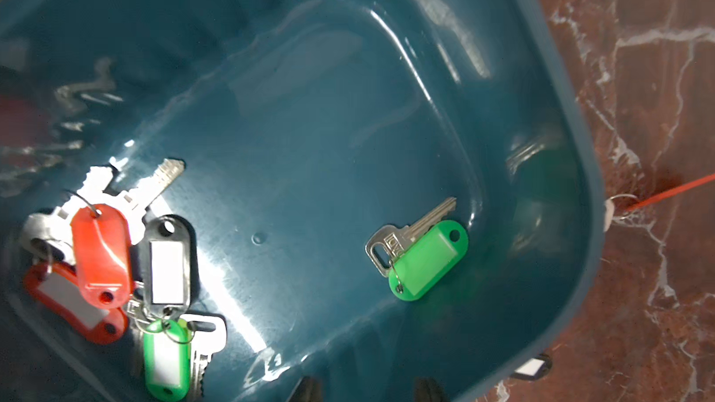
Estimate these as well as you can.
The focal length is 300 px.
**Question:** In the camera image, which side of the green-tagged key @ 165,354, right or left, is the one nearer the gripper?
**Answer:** right

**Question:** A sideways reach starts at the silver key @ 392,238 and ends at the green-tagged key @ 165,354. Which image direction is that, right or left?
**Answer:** left

